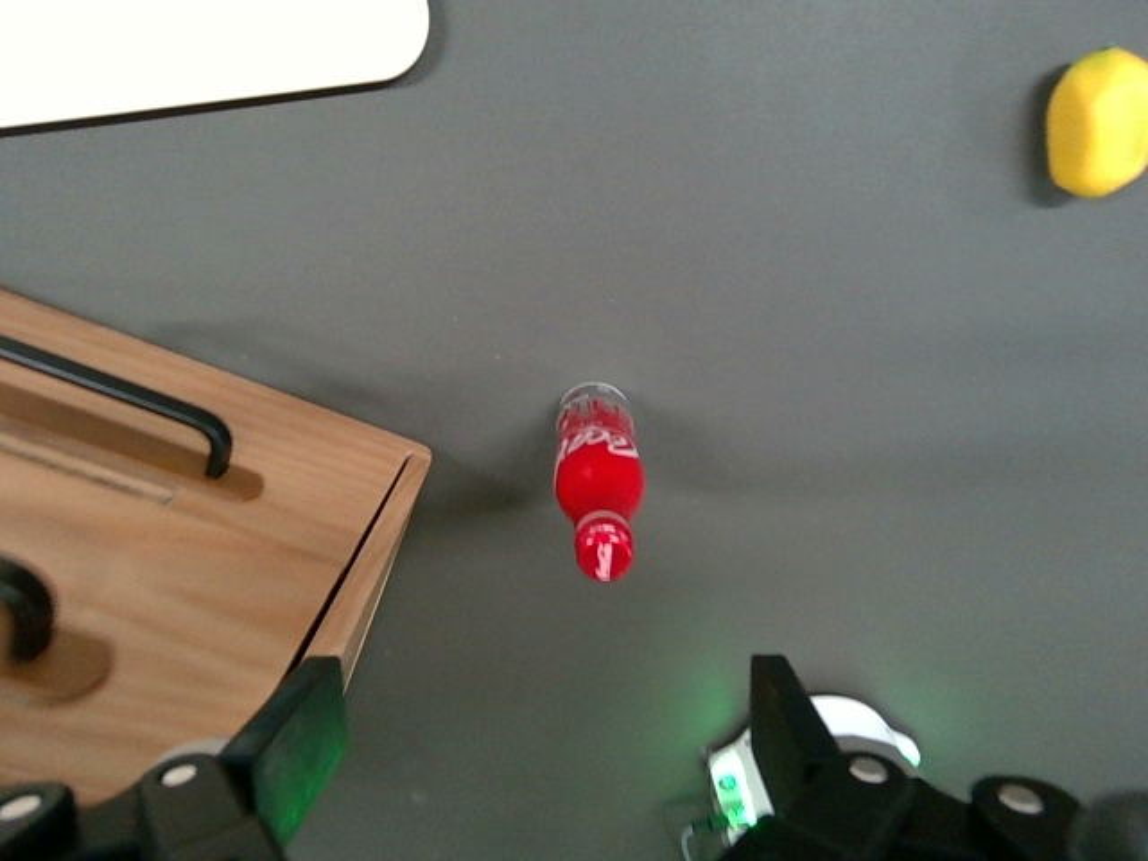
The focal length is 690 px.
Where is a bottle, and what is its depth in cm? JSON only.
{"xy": [600, 483], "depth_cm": 37.1}
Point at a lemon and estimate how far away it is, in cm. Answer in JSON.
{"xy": [1098, 106], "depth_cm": 39.0}
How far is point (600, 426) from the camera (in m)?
0.414
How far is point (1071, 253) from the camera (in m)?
0.464
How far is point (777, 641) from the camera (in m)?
0.585
